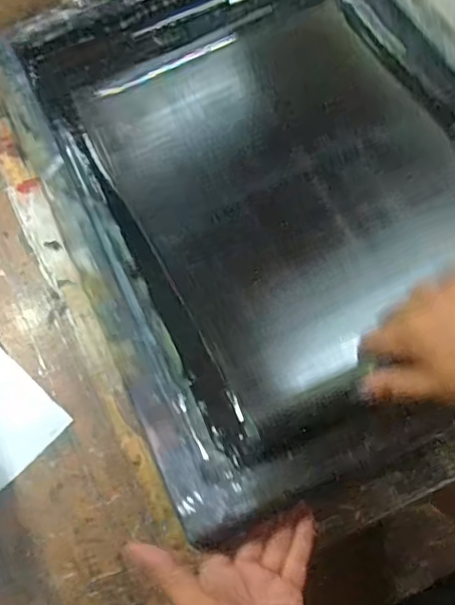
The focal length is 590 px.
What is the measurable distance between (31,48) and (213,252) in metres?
0.365

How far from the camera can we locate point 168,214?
0.650 m

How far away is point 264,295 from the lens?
22.95 inches

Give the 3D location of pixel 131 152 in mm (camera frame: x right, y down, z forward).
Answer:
(-102, -157, 714)

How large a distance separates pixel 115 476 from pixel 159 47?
532mm

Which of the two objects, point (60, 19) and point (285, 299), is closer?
point (285, 299)

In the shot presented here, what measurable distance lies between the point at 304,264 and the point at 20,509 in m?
0.407

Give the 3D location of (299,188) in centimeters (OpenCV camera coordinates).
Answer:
(7.7, -11.1, 63.5)

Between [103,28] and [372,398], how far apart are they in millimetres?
605

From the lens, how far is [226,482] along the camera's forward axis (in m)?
0.447

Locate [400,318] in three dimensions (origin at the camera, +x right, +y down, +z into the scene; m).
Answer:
(0.117, 0.013, 0.393)

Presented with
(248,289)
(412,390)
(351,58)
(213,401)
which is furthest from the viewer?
(351,58)

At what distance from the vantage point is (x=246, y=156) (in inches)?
26.33

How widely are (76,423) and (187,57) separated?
46.1 centimetres

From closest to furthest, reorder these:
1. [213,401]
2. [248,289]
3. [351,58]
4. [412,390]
1. [412,390]
2. [213,401]
3. [248,289]
4. [351,58]

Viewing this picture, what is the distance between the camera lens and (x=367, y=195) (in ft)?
2.020

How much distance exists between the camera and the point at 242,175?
65.7 cm

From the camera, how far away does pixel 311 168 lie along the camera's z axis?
645 millimetres

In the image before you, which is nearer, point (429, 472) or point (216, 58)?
point (429, 472)

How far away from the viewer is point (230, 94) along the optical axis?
72.3 centimetres

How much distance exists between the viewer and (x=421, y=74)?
2.223 feet

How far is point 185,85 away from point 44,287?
0.285m

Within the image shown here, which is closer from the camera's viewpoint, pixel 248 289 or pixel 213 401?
pixel 213 401
